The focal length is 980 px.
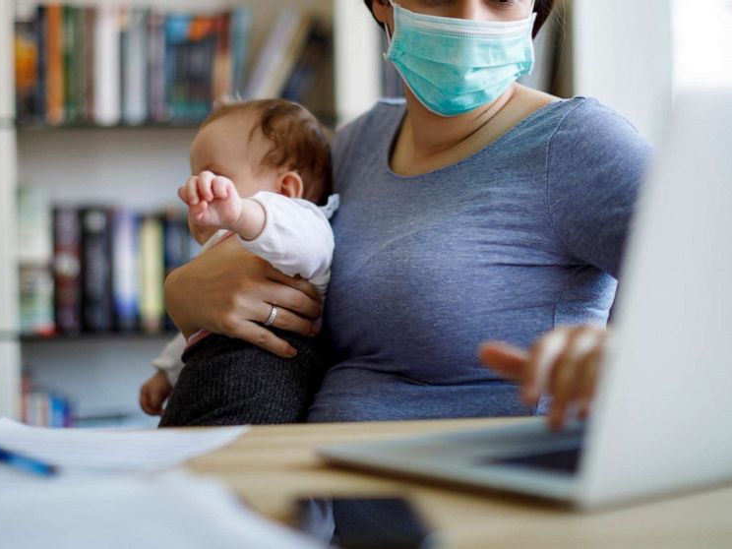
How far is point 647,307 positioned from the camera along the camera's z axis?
47 cm

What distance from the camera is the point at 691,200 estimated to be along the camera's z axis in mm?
480

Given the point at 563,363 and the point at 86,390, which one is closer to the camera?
the point at 563,363

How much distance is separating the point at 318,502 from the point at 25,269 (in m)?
2.01

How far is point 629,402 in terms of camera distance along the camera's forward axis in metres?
0.47

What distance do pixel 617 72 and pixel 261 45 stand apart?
1067 mm

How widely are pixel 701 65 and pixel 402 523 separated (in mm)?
2356

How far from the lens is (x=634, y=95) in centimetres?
269

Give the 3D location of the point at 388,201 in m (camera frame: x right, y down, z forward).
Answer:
(0.03, -0.10, 1.29)

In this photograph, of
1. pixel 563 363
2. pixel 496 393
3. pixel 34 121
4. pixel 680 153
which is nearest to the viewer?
pixel 680 153

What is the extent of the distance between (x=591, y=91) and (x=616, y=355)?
2287 millimetres

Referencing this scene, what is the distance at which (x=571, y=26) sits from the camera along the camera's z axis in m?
2.61

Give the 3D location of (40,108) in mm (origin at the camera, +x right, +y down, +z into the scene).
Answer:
(-903, -461, 2710)

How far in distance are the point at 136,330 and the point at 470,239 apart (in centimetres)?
177

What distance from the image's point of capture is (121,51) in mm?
2719

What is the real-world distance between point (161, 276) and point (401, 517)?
2213 mm

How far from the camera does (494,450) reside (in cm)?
63

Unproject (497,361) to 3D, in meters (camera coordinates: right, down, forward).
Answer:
(0.08, 0.05, 0.60)

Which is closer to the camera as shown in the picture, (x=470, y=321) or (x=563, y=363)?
(x=563, y=363)

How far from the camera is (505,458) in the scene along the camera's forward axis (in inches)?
23.7

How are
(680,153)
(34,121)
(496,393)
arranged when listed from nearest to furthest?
(680,153), (496,393), (34,121)

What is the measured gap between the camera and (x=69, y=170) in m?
2.95

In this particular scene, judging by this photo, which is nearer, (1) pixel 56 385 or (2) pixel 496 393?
(2) pixel 496 393
